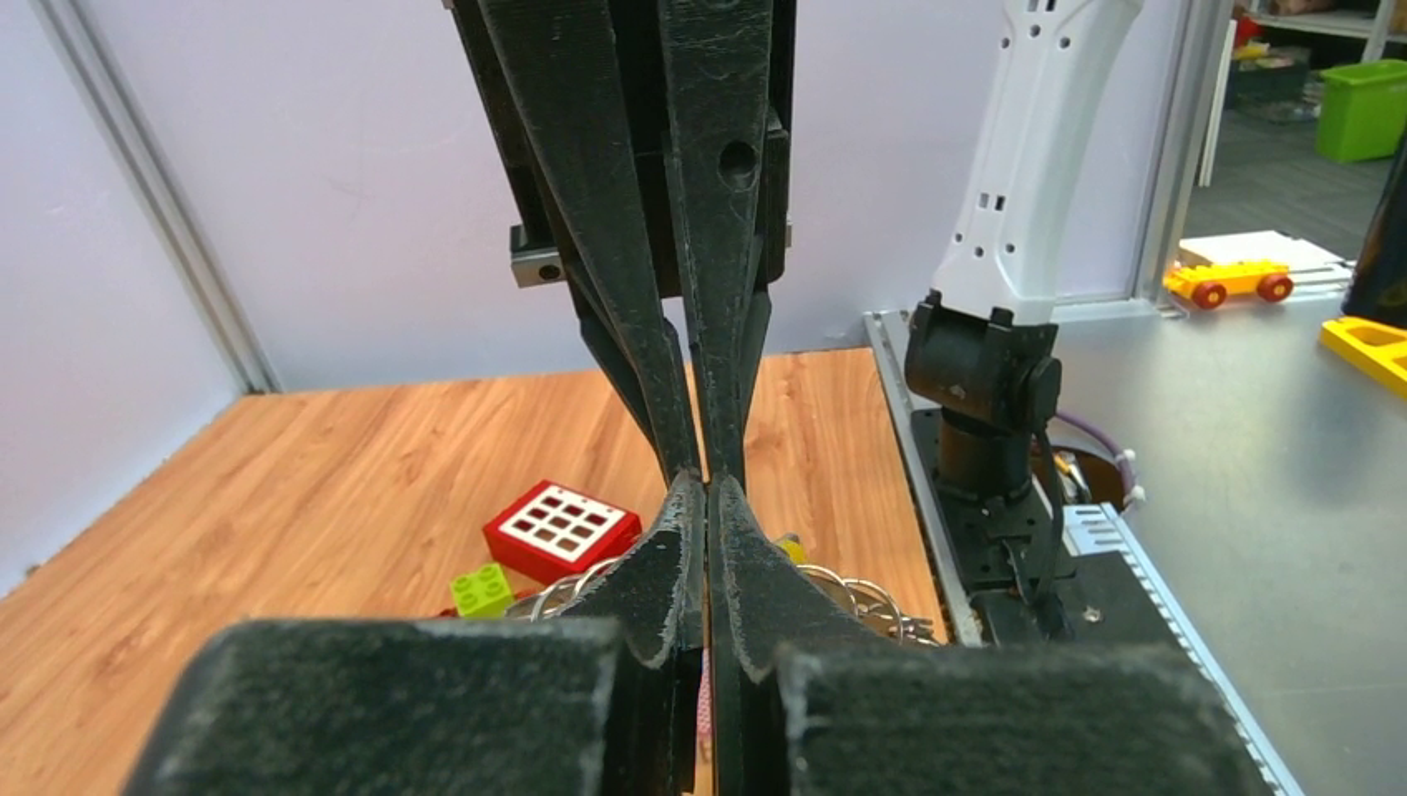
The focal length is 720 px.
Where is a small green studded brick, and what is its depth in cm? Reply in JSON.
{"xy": [483, 584], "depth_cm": 44.0}
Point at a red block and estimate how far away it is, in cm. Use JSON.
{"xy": [561, 524], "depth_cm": 50.1}
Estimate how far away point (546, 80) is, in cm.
13.4
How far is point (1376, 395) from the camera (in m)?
0.565
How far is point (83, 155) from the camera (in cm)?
67.4
